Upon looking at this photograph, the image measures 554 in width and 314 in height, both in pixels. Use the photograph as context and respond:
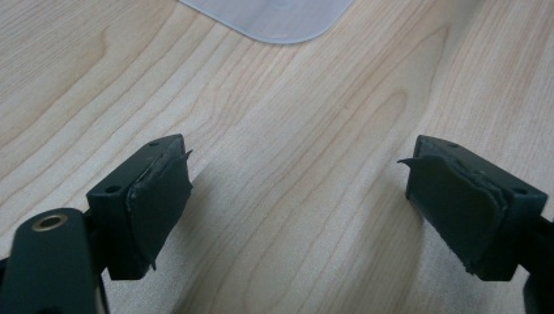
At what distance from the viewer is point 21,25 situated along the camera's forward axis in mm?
136

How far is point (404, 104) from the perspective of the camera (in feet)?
0.388

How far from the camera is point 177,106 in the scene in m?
0.117

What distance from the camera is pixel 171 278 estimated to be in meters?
0.090

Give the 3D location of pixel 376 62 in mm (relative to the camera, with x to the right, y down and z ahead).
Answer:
(45, -43, 128)

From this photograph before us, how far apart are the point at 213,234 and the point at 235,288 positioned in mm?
19

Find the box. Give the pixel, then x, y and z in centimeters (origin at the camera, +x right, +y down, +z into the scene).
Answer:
(275, 16), at (-0.1, -6.9, 13.9)

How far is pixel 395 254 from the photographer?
93mm

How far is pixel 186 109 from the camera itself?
116 millimetres

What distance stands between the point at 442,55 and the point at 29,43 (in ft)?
0.626

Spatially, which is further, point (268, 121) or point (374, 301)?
point (268, 121)

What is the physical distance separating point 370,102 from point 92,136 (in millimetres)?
113

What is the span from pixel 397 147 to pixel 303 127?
3.7 centimetres

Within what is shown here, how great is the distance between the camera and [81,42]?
13.1cm

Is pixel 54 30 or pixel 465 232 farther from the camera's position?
pixel 54 30

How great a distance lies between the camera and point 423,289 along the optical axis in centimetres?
8.9

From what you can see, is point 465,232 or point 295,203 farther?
point 295,203

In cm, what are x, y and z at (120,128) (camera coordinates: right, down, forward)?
(-6.2, -1.1, 11.2)
